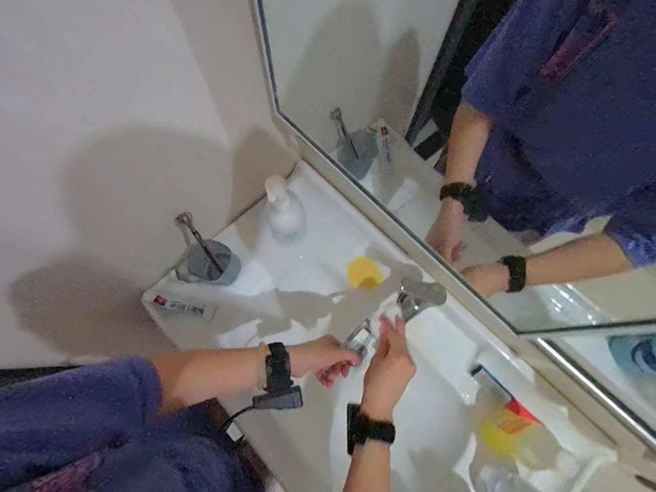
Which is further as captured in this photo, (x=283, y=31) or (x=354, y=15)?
(x=354, y=15)

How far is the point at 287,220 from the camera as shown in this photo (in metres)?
0.552

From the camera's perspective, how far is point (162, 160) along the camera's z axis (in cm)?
41.7

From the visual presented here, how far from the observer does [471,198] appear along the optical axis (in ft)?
1.759

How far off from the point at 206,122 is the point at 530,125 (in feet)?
1.694

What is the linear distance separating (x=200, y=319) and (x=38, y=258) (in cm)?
27.3

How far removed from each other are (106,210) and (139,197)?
0.047 metres

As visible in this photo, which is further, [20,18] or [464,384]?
[464,384]

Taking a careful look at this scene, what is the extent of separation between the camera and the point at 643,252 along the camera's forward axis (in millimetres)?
421

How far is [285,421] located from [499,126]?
881 millimetres

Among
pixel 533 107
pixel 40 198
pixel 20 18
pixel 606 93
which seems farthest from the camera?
pixel 533 107

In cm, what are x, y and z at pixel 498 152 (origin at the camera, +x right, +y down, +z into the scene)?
(30.5, -16.7, 50.3)

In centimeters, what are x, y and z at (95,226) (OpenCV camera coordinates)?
(-34.4, -2.9, 41.6)

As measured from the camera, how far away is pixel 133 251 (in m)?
0.501

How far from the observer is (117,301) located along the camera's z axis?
0.536m

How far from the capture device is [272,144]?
0.551 m

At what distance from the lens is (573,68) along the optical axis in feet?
1.331

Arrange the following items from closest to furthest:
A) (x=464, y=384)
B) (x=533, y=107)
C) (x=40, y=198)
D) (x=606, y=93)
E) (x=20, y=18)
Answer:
1. (x=20, y=18)
2. (x=40, y=198)
3. (x=606, y=93)
4. (x=533, y=107)
5. (x=464, y=384)

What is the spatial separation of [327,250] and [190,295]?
12.72 inches

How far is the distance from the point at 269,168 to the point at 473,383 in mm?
594

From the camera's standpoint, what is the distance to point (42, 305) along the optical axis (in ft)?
1.429

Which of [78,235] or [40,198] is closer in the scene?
[40,198]

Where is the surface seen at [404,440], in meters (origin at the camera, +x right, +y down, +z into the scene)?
(0.153, 0.390, 0.564)
